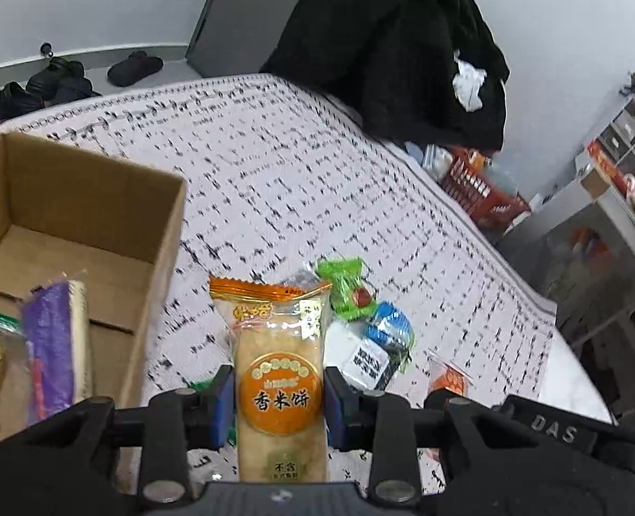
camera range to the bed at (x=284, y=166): 18.6 inches
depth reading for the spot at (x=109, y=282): 10.8 inches
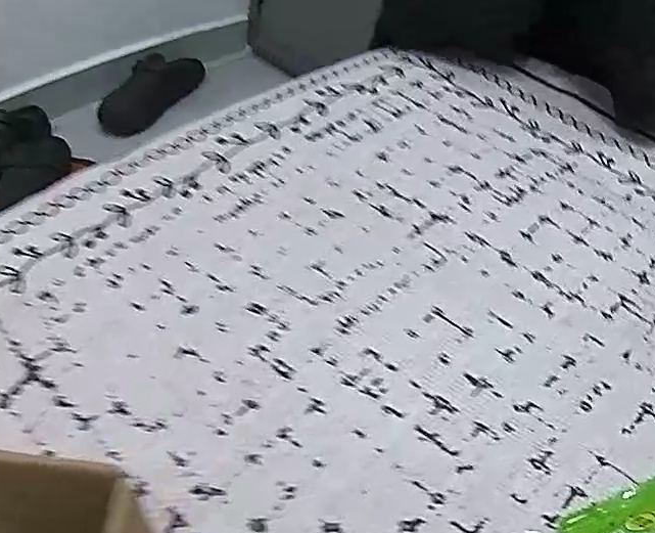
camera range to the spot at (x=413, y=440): 12.0 inches
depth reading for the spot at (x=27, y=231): 15.4 inches
